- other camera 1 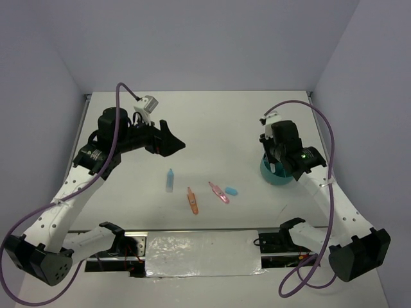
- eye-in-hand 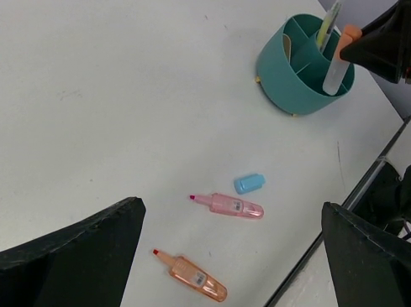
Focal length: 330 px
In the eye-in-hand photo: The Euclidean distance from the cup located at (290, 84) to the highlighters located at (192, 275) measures 0.307 m.
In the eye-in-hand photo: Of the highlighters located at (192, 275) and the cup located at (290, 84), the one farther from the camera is the cup.
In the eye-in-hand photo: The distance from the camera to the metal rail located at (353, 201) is 0.596 m.
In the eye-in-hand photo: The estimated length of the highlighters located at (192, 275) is 0.111 m.
